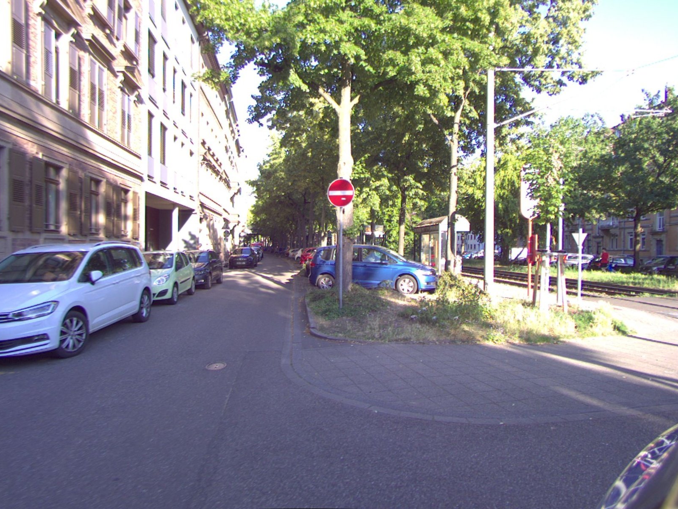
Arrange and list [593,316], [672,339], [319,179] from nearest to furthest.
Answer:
[672,339] < [593,316] < [319,179]

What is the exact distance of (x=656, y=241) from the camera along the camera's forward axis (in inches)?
2033

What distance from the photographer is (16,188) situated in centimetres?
1014

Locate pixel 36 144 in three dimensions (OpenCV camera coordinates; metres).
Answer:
(-8.40, -2.93, 11.10)

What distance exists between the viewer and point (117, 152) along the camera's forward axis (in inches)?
649

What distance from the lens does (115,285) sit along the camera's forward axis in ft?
23.7

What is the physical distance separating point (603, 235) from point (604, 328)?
63.3 meters

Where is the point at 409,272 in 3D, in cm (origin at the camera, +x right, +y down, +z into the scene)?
(226, 56, 1383)

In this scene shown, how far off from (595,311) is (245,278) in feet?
48.0

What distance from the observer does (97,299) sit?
6.58 m

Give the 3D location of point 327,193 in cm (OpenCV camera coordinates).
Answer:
(-25, -128, 914)

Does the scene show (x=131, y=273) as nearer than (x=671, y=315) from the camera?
Yes

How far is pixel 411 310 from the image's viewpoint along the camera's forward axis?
348 inches

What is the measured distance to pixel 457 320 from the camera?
25.5 ft

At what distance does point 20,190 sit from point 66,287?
643 cm

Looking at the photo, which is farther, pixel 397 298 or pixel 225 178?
pixel 225 178

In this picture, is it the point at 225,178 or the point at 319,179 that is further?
the point at 225,178

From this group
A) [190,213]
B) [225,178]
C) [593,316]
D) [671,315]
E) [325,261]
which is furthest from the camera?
[225,178]

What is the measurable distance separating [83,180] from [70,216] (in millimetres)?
1404

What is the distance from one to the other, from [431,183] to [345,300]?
44.1 ft

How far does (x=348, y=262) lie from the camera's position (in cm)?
1150

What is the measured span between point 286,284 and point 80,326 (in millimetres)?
11903

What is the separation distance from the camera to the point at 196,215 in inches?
1198
